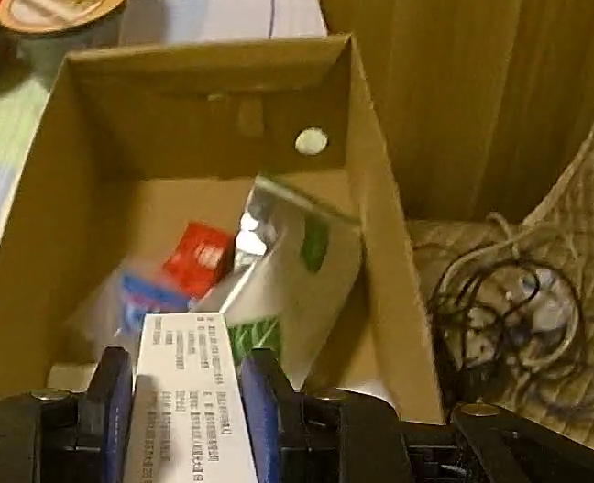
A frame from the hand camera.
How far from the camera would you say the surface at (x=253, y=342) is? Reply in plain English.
In this image, the depth of the surface at (x=253, y=342) is roughly 37.9 centimetres.

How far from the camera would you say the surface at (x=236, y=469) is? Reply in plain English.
In this image, the depth of the surface at (x=236, y=469) is roughly 9.8 centimetres.

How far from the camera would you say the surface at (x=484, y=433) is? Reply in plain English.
In this image, the depth of the surface at (x=484, y=433) is roughly 8.6 centimetres.

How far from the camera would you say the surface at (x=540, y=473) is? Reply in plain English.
In this image, the depth of the surface at (x=540, y=473) is roughly 8.0 centimetres.

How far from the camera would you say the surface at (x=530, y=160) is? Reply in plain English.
In this image, the depth of the surface at (x=530, y=160) is roughly 112.9 centimetres.

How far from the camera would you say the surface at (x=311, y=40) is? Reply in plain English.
In this image, the depth of the surface at (x=311, y=40) is roughly 48.8 centimetres.

